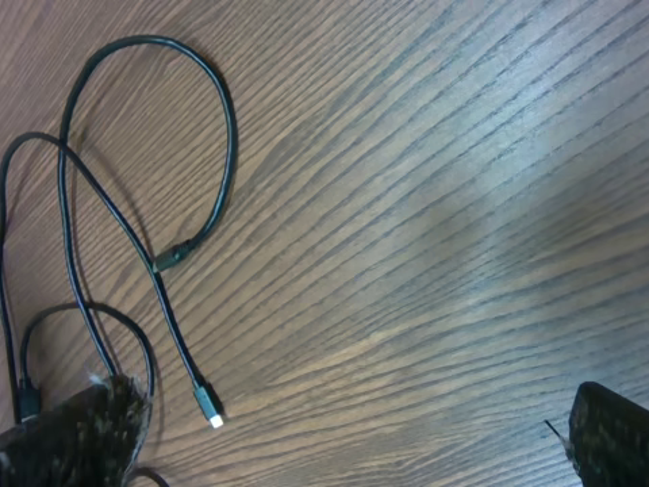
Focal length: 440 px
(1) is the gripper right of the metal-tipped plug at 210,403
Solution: Yes
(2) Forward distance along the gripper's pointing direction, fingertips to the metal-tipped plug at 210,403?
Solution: 0.156 m
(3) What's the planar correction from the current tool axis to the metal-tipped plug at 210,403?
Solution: Left 0.105 m, then down 0.156 m
